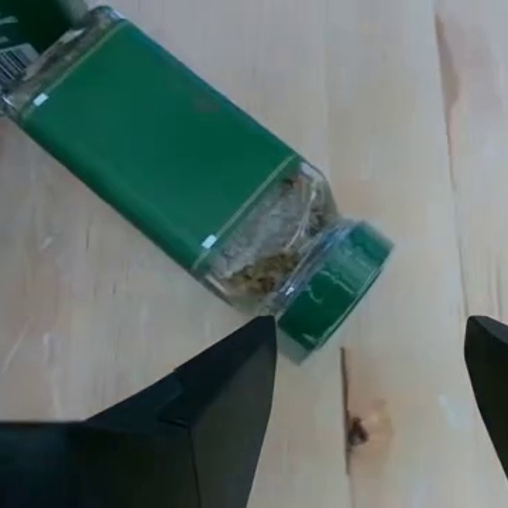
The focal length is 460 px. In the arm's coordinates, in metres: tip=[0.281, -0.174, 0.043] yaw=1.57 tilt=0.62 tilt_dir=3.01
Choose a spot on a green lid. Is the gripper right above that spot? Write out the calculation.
Green lid: pixel (329, 297)
Going straight down, the gripper lands at: (334, 350)
Error right in the image ≈ -0.006 m
Error up in the image ≈ 0.012 m
Image right, in the arm's axes = (cos(yaw), sin(yaw)) = (cos(1.57), sin(1.57)) = (0.001, 1.000)
Image up, in the arm's axes = (-sin(yaw), cos(yaw)) = (-1.000, 0.001)
Move = error right × image right + error up × image up = -0.006 × (0.001, 1.000) + 0.012 × (-1.000, 0.001) = (-0.012, -0.006) m
Target = tip + move = (0.281, -0.174) + (-0.012, -0.006) = (0.269, -0.180) m
Distance to move = √((-0.012)² + (-0.006)²) = 0.013 m
Lined up (within 0.02 m)? 0.013 < 0.02, so yes
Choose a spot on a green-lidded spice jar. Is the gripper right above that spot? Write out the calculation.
Green-lidded spice jar: pixel (216, 189)
Going straight down, the gripper lands at: (334, 350)
Error right in the image ≈ -0.036 m
Error up in the image ≈ 0.038 m
Image right, in the arm's axes = (cos(yaw), sin(yaw)) = (cos(1.57), sin(1.57)) = (0.001, 1.000)
Image up, in the arm's axes = (-sin(yaw), cos(yaw)) = (-1.000, 0.001)
Move = error right × image right + error up × image up = -0.036 × (0.001, 1.000) + 0.038 × (-1.000, 0.001) = (-0.038, -0.036) m
Target = tip + move = (0.281, -0.174) + (-0.038, -0.036) = (0.243, -0.210) m
Distance to move = √((-0.038)² + (-0.036)²) = 0.052 m
Lined up (within 0.02 m)? 0.052 ≥ 0.02, so no
